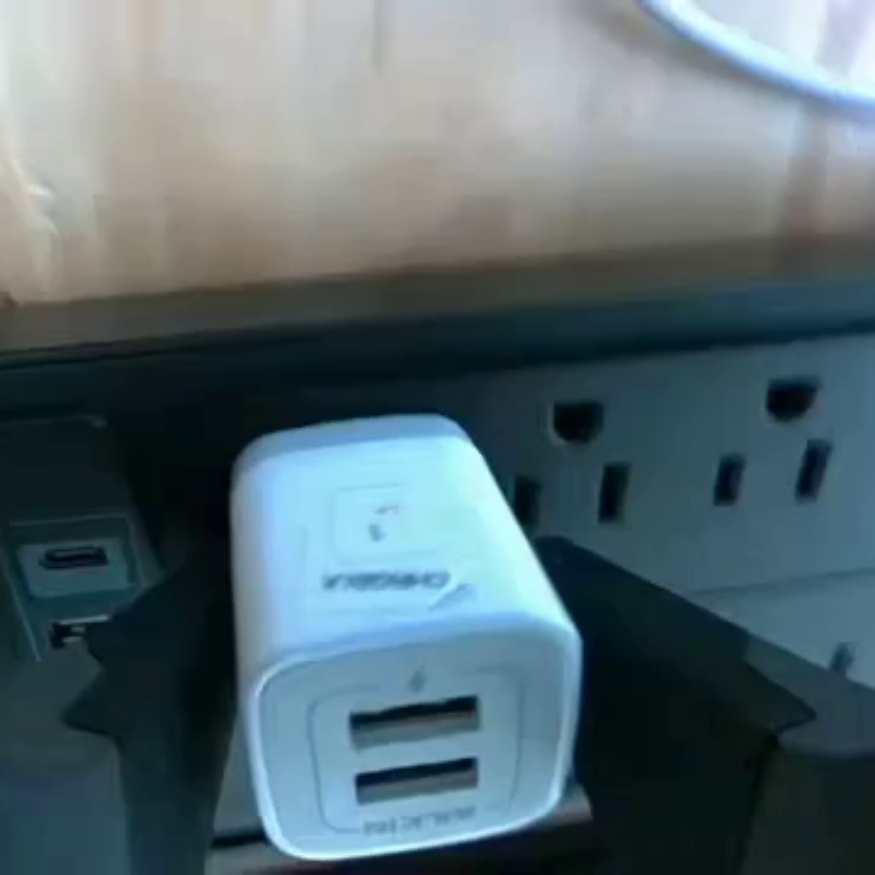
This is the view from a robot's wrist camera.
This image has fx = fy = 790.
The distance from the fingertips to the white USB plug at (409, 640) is 37 mm.
